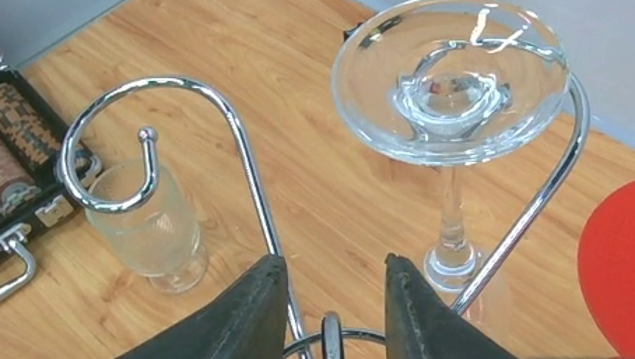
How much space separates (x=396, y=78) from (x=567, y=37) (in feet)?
1.453

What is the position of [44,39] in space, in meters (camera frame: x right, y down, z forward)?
(-0.359, -0.184, 0.817)

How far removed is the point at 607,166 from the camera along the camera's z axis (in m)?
0.555

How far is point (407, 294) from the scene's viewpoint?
11.2 cm

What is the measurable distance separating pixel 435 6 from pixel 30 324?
1.581 ft

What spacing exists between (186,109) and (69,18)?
286mm

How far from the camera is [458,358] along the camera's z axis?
0.082 m

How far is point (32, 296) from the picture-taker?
21.48 inches

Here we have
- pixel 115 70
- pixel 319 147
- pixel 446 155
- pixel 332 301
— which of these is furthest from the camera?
pixel 115 70

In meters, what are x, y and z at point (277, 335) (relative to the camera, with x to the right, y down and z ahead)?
(-0.009, 0.035, 0.133)

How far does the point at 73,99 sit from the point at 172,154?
153 mm

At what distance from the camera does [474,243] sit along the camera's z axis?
526 mm

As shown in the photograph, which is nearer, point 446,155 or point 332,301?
point 446,155

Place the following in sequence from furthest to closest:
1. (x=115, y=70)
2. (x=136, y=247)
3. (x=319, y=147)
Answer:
(x=115, y=70) → (x=319, y=147) → (x=136, y=247)

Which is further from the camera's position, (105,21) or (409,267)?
(105,21)

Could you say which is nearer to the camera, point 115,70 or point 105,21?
point 115,70

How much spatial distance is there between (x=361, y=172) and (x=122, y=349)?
0.266 meters

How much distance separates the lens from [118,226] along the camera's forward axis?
1.539 ft

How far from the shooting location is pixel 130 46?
0.729 meters

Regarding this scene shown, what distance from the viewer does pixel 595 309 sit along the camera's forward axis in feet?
0.433

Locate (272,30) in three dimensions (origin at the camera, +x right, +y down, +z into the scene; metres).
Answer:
(-0.052, -0.177, 0.721)

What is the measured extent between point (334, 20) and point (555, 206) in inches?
13.48

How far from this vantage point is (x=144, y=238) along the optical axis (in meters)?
0.456
